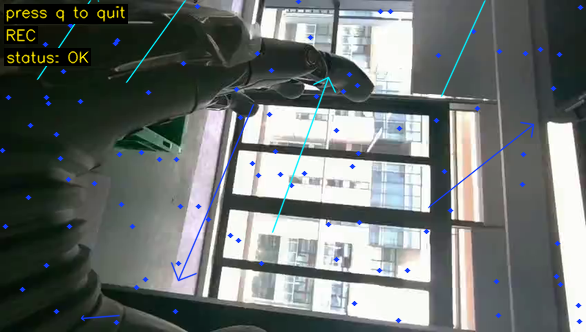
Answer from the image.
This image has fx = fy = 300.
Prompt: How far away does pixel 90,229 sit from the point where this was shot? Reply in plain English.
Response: 16 in or so.

